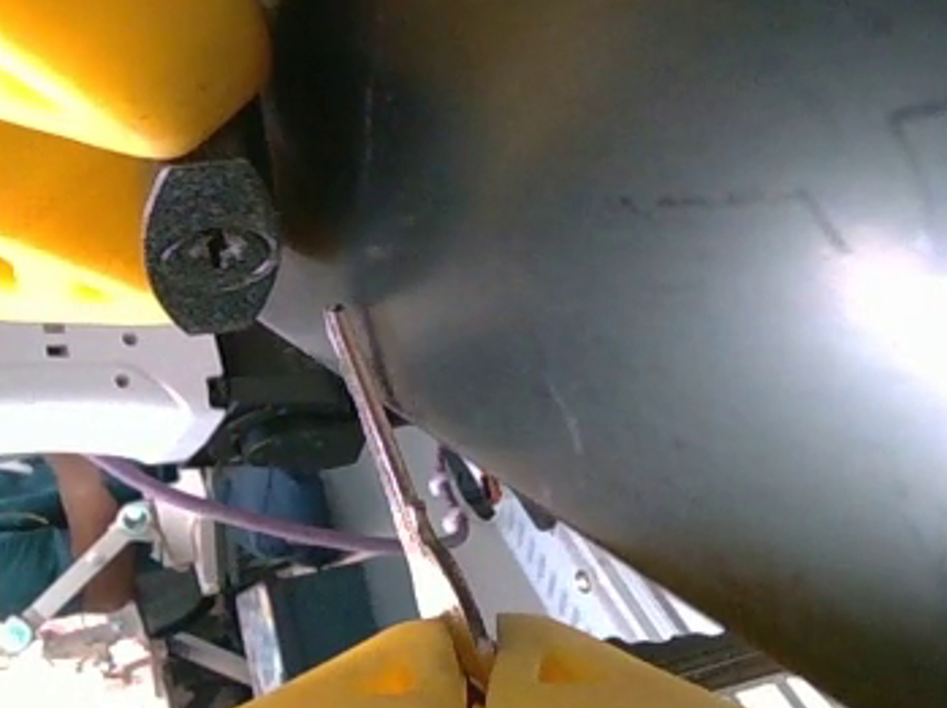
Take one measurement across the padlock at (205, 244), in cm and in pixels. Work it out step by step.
Real size ≈ 1.3 cm
Opposite edges: (142, 244), (280, 244)
Size in pixels = 280 − 142 = 138 px
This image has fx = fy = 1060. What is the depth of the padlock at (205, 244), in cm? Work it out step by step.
Depth = focal length × real size / size in pixels = 1060 × 1.3 / 138 = 10.0 cm
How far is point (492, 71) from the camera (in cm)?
6.7
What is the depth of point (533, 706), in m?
0.074
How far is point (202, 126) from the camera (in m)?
0.090
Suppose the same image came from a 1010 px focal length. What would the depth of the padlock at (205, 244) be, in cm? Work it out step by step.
Depth = focal length × real size / size in pixels = 1010 × 1.3 / 138 = 9.5 cm
